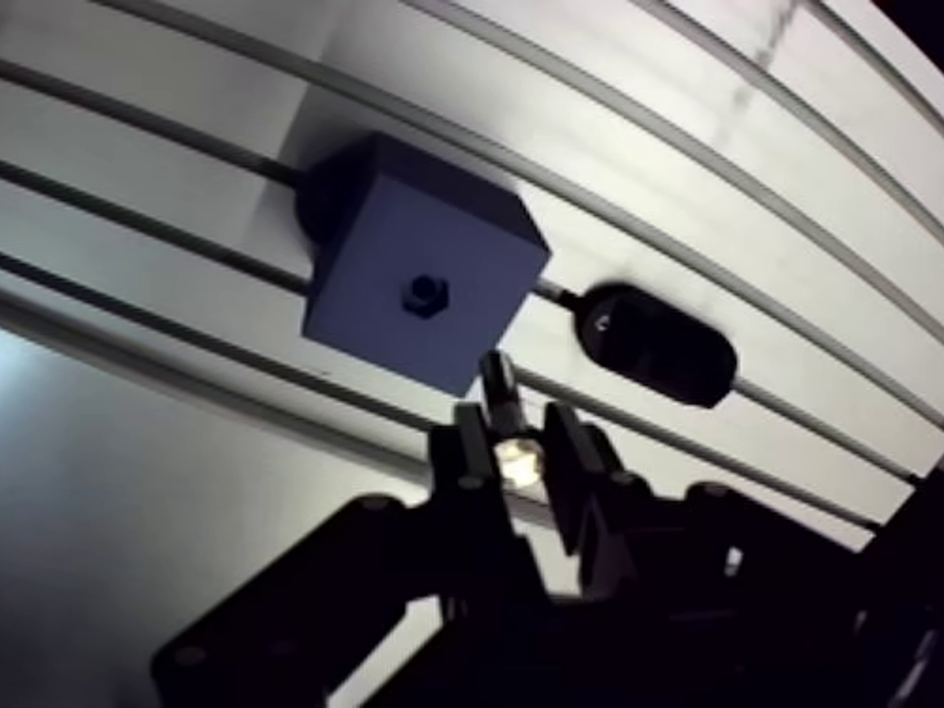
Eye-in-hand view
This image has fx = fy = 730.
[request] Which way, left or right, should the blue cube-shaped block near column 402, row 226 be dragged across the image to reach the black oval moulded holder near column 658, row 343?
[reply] Right
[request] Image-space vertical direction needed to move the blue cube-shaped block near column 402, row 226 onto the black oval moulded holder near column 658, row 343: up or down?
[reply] Down
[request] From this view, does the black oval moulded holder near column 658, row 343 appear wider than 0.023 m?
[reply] Yes
